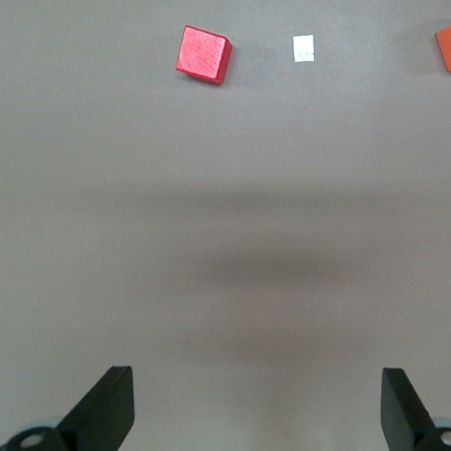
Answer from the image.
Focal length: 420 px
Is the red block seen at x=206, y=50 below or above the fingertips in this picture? above
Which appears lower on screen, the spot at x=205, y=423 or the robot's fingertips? the spot at x=205, y=423
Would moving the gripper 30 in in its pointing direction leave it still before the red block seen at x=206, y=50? no
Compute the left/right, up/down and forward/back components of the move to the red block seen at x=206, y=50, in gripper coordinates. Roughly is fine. 8 cm left, 22 cm up, 33 cm forward
